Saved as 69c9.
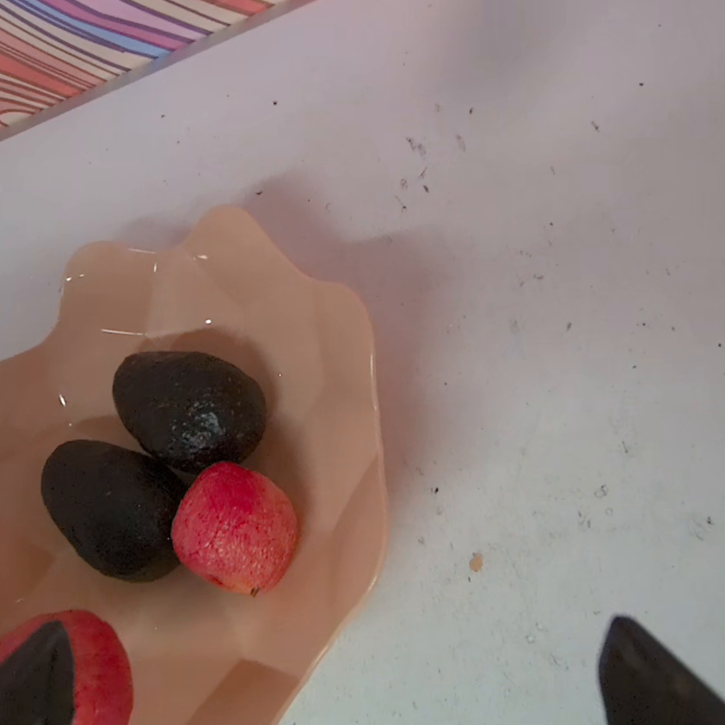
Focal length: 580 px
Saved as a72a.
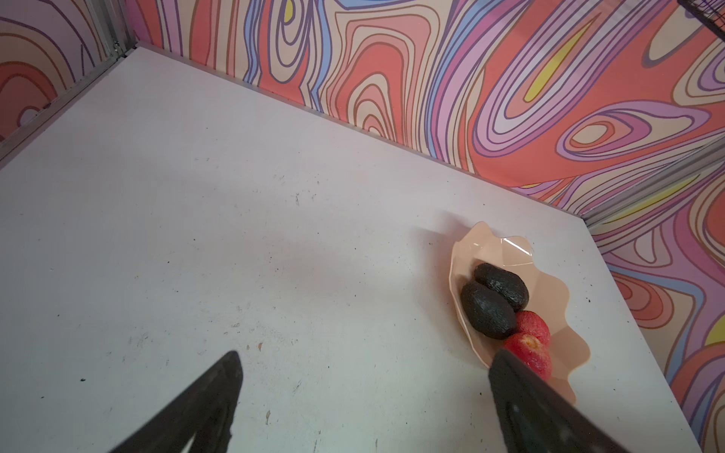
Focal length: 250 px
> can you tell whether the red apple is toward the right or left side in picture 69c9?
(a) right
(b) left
b
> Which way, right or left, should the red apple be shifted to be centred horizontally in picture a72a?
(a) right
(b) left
b
